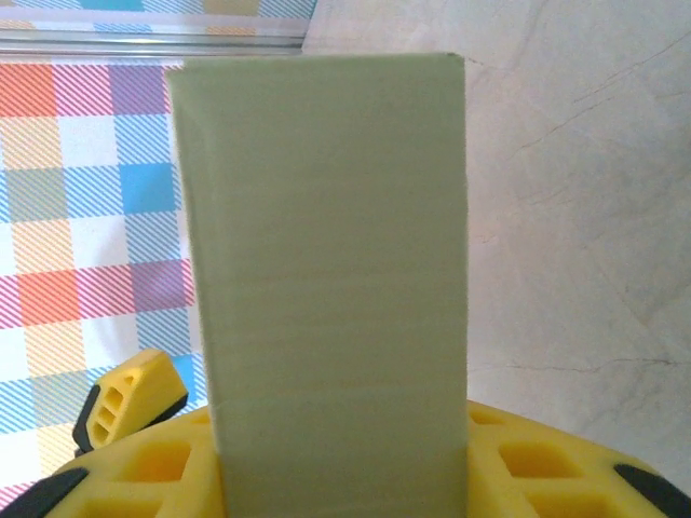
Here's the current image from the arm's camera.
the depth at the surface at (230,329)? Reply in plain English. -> The estimated depth of the surface at (230,329) from the camera is 6.4 centimeters.
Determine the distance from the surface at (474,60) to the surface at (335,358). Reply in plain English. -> The surface at (474,60) and the surface at (335,358) sit about 26.1 centimeters from each other.
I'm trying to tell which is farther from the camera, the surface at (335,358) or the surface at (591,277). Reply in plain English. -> Of the surface at (335,358) and the surface at (591,277), the one farther from the camera is the surface at (591,277).
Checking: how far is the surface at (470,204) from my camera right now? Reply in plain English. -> The distance between the lens and the surface at (470,204) is 28.9 centimeters.
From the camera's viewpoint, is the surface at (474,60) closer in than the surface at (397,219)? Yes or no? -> no
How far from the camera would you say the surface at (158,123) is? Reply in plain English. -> The surface at (158,123) has a depth from the camera of 75.1 centimeters.
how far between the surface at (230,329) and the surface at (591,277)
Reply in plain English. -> Taking depth into account, the surface at (230,329) and the surface at (591,277) are 18.8 centimeters apart.
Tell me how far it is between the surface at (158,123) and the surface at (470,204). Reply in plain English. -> Straight-line distance, the surface at (158,123) to the surface at (470,204): 65.2 centimeters.
